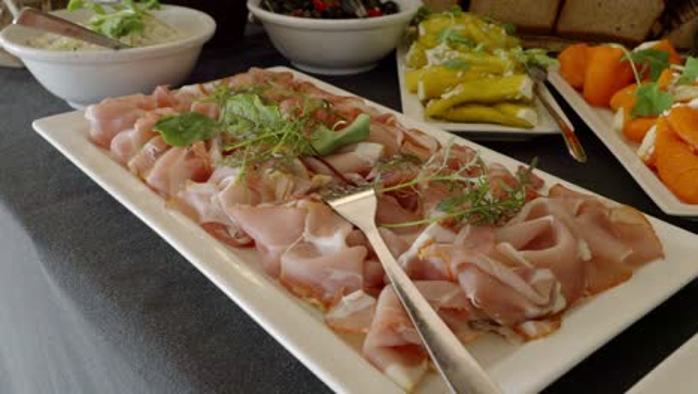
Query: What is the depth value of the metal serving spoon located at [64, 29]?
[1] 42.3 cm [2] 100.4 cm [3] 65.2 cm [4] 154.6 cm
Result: 3
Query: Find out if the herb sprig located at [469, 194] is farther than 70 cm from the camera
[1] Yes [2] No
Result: 2
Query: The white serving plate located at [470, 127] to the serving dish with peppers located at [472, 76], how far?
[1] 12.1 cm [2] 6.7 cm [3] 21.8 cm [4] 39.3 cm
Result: 2
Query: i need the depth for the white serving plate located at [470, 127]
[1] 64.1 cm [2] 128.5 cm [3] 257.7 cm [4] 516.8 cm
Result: 1
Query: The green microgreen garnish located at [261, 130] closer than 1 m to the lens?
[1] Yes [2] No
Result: 1
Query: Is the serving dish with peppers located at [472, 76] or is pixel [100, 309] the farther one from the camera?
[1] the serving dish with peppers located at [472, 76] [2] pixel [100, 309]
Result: 1
